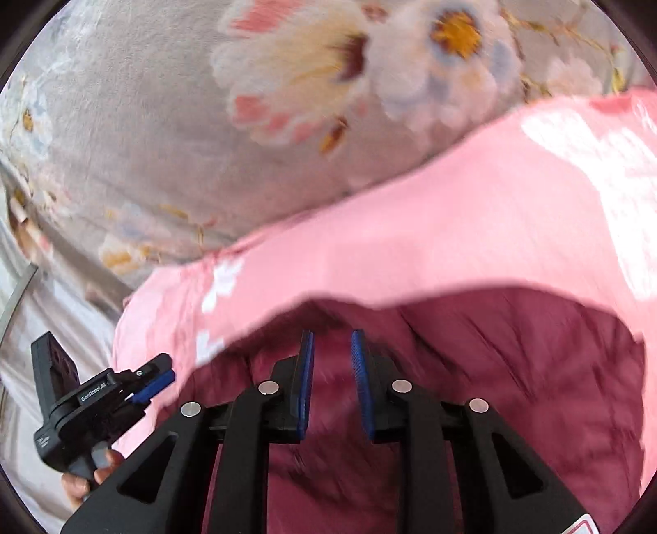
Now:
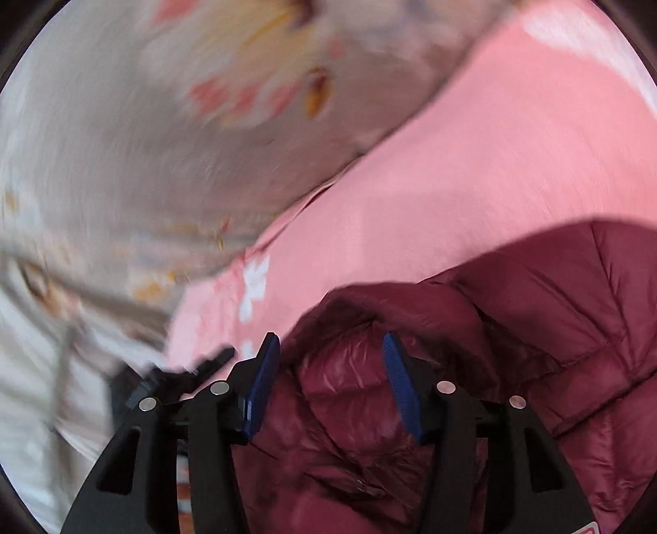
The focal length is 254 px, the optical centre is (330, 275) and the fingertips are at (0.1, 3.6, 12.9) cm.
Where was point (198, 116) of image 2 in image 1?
[233, 121]
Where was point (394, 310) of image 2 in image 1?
[354, 319]
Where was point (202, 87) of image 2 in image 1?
[247, 100]
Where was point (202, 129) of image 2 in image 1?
[231, 134]
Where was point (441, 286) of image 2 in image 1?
[390, 310]
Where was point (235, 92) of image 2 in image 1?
[271, 114]
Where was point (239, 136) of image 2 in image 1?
[258, 151]
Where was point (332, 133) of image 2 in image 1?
[332, 171]
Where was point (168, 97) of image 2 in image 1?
[216, 95]
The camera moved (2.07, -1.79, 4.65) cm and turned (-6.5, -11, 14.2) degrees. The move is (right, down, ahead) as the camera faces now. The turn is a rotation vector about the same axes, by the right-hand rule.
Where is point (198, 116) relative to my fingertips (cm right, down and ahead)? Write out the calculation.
In image 1: (233, 121)
Lens distortion: too large to triangulate
Depth by eye ≈ 18.4 cm
Right of the camera ≈ -12.7 cm
Down from the camera ≈ -15.3 cm
From the fingertips = (right, down, depth) − fingertips = (-12.7, -15.3, 18.4) − (0.1, 3.6, 12.9) = (-12.8, -18.9, 5.5) cm
Between the fingers? no
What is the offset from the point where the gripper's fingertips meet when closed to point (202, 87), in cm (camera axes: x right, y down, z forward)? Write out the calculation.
In image 1: (247, 100)
Lens distortion: too large to triangulate
Depth by eye ≈ 15.8 cm
Right of the camera ≈ -11.3 cm
Down from the camera ≈ -16.7 cm
From the fingertips = (right, down, depth) − fingertips = (-11.3, -16.7, 15.8) − (0.1, 3.6, 12.9) = (-11.4, -20.3, 2.9) cm
Between the fingers? no
